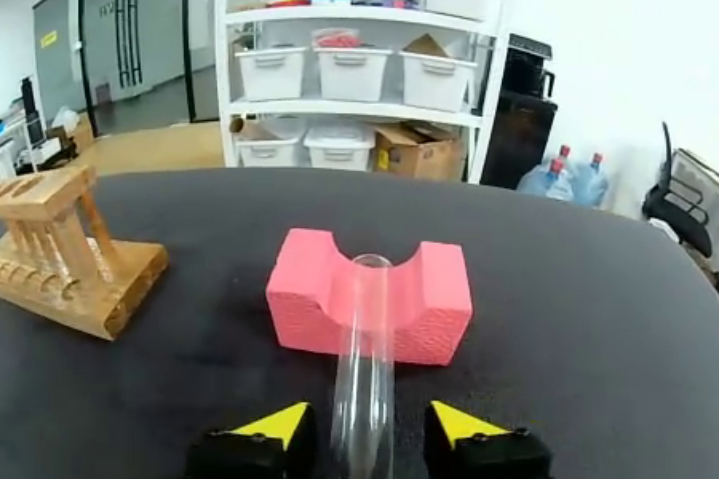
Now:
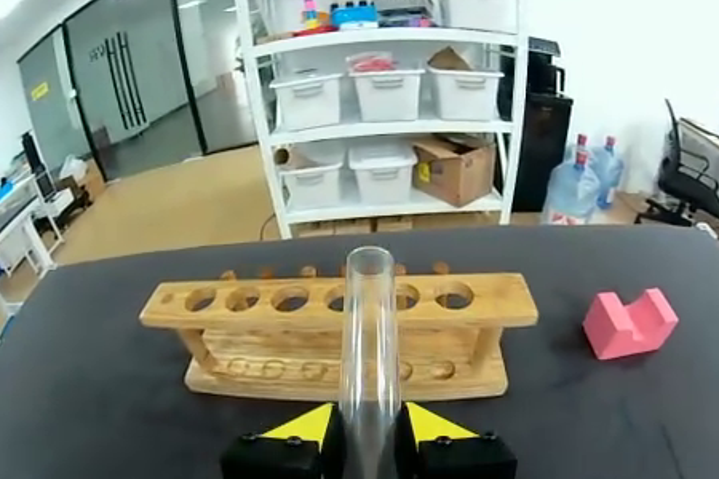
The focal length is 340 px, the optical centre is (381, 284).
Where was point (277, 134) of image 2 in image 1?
[237, 103]
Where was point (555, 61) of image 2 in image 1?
[546, 65]
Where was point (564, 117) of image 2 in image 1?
[546, 123]
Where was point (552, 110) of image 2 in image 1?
[532, 113]
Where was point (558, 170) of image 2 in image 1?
[529, 175]
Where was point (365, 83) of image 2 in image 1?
[327, 59]
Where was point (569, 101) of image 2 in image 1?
[553, 106]
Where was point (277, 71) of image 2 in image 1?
[257, 43]
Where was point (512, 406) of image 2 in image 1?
[111, 356]
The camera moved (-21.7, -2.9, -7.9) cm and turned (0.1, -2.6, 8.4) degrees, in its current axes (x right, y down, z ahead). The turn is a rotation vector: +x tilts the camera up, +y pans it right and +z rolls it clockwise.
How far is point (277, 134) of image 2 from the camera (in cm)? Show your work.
In image 1: (237, 103)
Lens distortion: too large to triangulate
Depth by eye ≈ 130.7 cm
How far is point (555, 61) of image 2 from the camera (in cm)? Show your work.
In image 1: (546, 65)
Lens distortion: too large to triangulate
Depth by eye ≈ 144.7 cm
